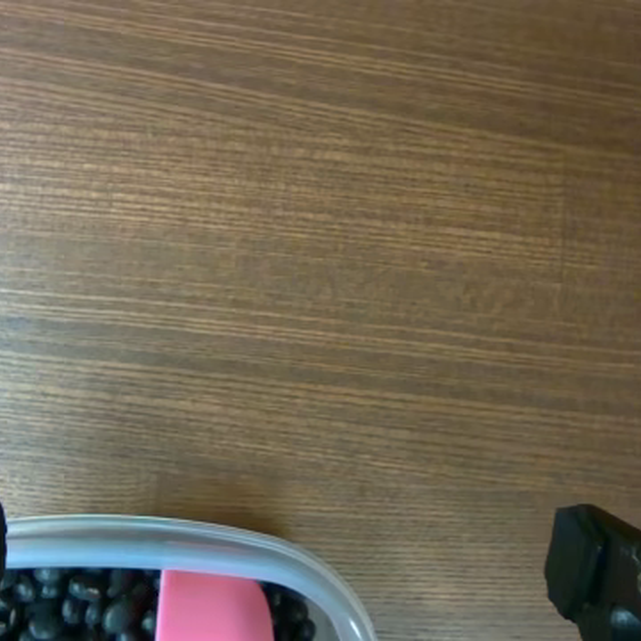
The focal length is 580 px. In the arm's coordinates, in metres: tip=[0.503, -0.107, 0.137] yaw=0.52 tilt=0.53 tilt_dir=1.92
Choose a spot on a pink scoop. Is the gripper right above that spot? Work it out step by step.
Pink scoop: at (210, 606)
Going straight down, the gripper lands at: (252, 434)
Offset right in the picture ≈ -0.015 m
Offset up in the picture ≈ -0.044 m
Picture right, in the arm's axes = (cos(yaw), sin(yaw)) = (cos(0.52), sin(0.52)) = (0.868, 0.497)
Picture up, in the arm's axes = (-sin(yaw), cos(yaw)) = (-0.497, 0.868)
Move = offset right × picture right + offset up × picture up = -0.015 × (0.868, 0.497) + (-0.044) × (-0.497, 0.868) = (0.009, -0.046) m
New position = tip + move = (0.503, -0.107) + (0.009, -0.046) = (0.512, -0.153) m
Length of the move = √(0.009² + (-0.046)²) = 0.047 m
Lined up (within 0.02 m)? 0.047 ≥ 0.02, so no
